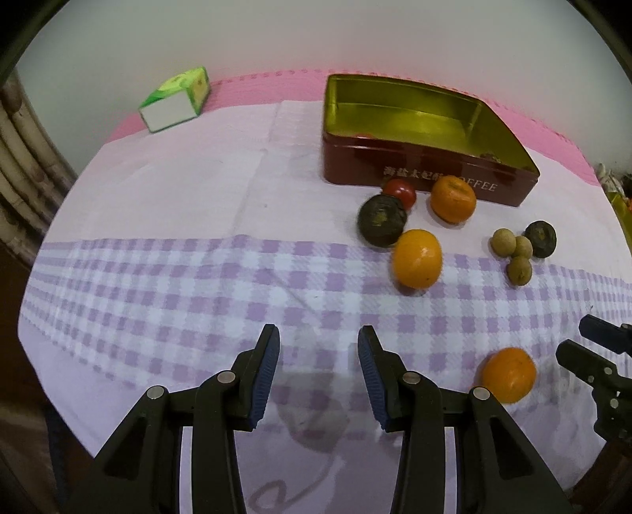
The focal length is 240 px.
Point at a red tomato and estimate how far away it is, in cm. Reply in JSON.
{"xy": [401, 192], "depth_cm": 17.6}
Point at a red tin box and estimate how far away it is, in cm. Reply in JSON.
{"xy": [426, 174], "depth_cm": 18.7}
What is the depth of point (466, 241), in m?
0.181
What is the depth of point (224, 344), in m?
0.149
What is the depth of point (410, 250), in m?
0.147
